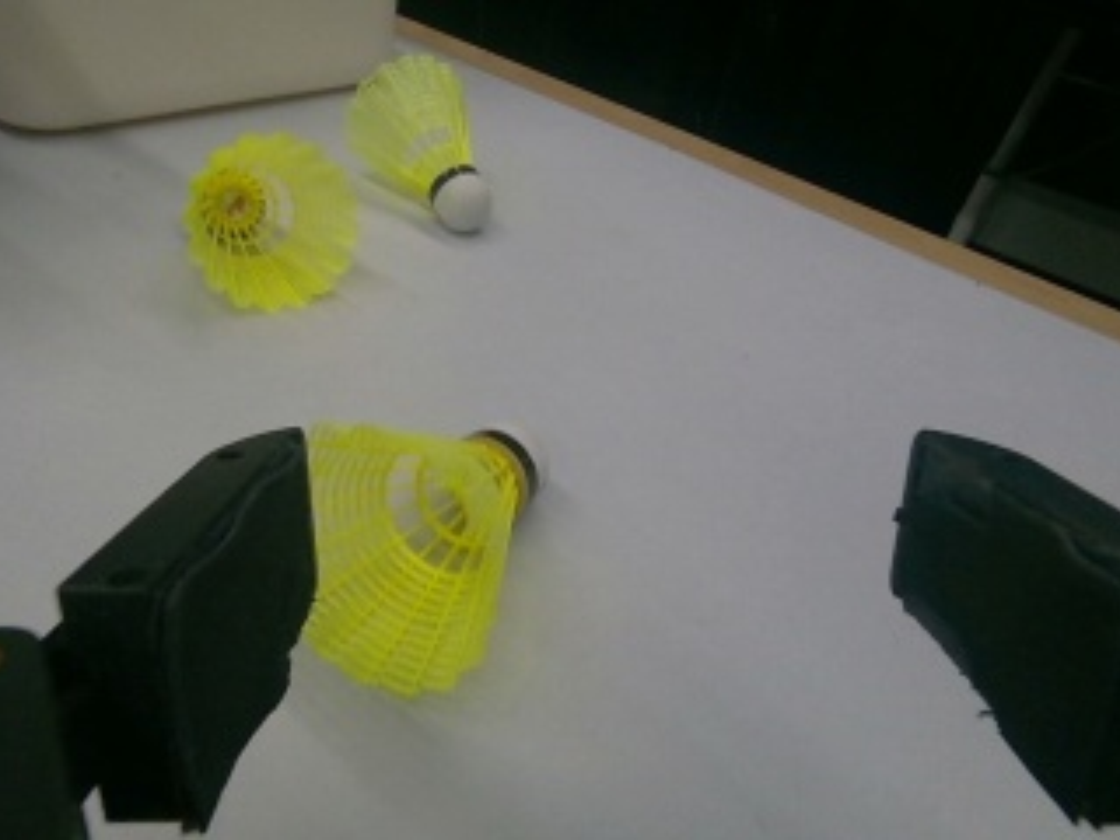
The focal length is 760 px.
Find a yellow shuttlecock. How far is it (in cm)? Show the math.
Position in the image: (267, 215)
Edge pixels: (269, 134), (269, 309)
Size in the image = 309 - 134 = 175 px
True size ≈ 6.5 cm
Distance from the camera = focal length * true size / size in the image = 760 * 6.5 / 175 = 28.2 cm
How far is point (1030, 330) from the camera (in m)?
0.373
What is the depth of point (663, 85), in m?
1.544
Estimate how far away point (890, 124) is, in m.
1.603
